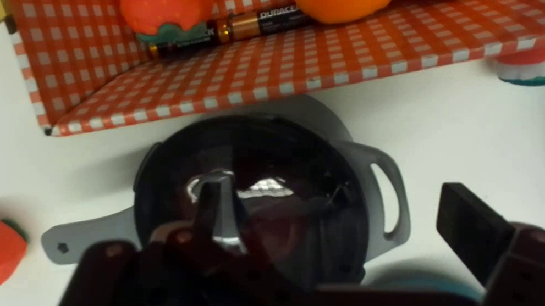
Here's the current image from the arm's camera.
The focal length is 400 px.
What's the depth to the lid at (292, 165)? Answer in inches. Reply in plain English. Approximately 6.7 inches.
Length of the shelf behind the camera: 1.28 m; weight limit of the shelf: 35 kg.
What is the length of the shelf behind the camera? The shelf behind the camera is 1.28 m long.
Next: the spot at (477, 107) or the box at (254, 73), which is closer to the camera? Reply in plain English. The box at (254, 73) is closer.
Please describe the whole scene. A grey pan with a dark, shiny lid sits on a white surface, with dark gripper parts in front of it. Above it is a red and white checked box holding batteries and toy-like fruit. More colourful items are partly visible at the edges of the view.
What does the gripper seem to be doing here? Handling a pot's lid
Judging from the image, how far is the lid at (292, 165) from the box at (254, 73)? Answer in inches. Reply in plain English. approx 1.7 inches
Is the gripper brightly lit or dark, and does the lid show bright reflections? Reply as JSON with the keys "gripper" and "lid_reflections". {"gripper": "dark", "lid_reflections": true}
